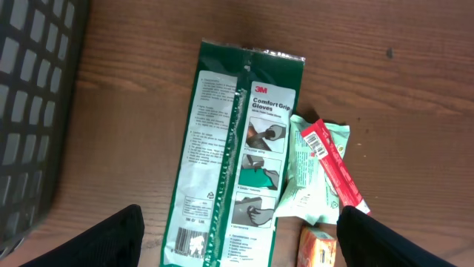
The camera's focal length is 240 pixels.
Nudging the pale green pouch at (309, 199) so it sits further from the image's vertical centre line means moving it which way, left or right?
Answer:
right
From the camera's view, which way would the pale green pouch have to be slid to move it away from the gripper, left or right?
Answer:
right
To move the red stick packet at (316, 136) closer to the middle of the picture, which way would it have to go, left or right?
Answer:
left
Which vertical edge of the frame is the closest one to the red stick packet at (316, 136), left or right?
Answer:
right
